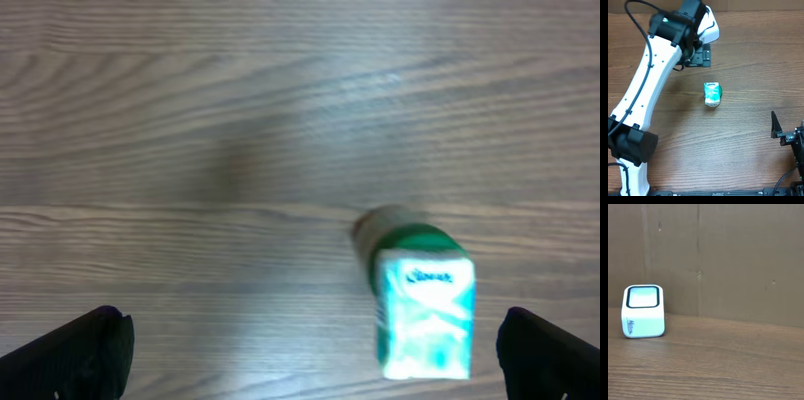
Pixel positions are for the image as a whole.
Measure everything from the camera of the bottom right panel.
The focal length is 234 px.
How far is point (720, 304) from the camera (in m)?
0.632
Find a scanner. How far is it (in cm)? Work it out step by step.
Pixel: (644, 311)
Endpoints: (621, 311), (664, 311)
Size in the image = 664 - 621 = 43 px
Physical size ≈ 9.1 cm
Distance = focal length × physical size / size in the image = 234 × 9.1 / 43 = 49.5 cm
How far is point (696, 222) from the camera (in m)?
0.555
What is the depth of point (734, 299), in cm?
61.9
